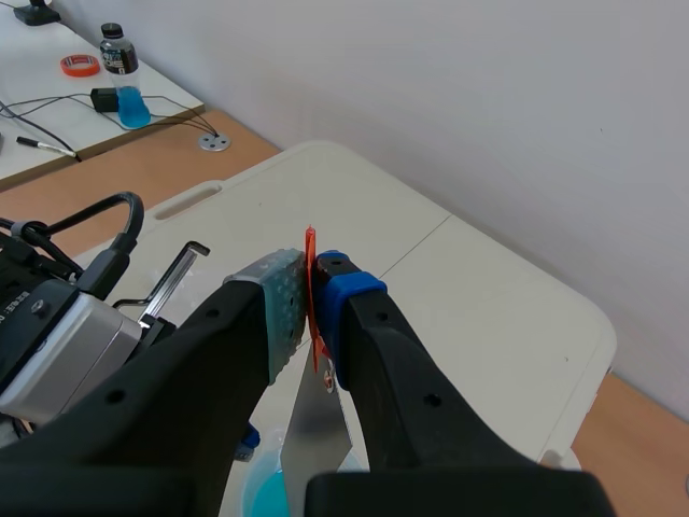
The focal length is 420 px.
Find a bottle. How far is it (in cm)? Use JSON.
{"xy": [118, 53], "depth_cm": 87.8}
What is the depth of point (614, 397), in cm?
72.5
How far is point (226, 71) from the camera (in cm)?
100.5
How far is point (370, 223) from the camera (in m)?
0.597
